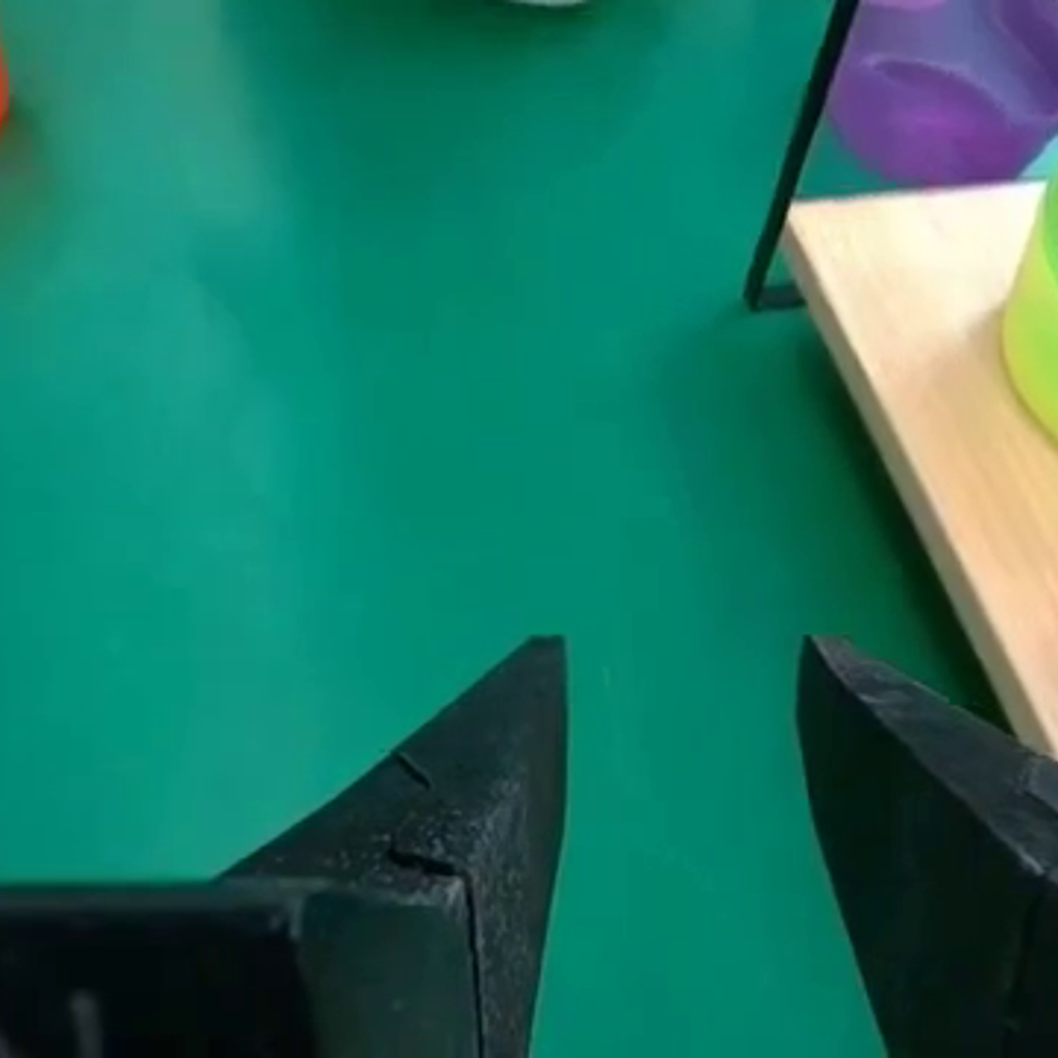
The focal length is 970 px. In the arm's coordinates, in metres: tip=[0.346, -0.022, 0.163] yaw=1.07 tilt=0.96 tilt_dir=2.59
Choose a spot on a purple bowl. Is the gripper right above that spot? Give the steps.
Purple bowl: at (968, 74)
Where the gripper would land: (626, 955)
Offset right in the image ≈ 0.150 m
Offset up in the image ≈ 0.369 m
Image right, in the arm's axes = (cos(yaw), sin(yaw)) = (cos(1.07), sin(1.07)) = (0.480, 0.877)
Image up, in the arm's axes = (-sin(yaw), cos(yaw)) = (-0.877, 0.480)
Move = offset right × image right + offset up × image up = 0.150 × (0.480, 0.877) + 0.369 × (-0.877, 0.480) = (-0.252, 0.309) m
New position = tip + move = (0.346, -0.022) + (-0.252, 0.309) = (0.094, 0.287) m
Distance to move = √((-0.252)² + 0.309²) = 0.399 m
Lined up (within 0.02 m)? 0.399 ≥ 0.02, so no
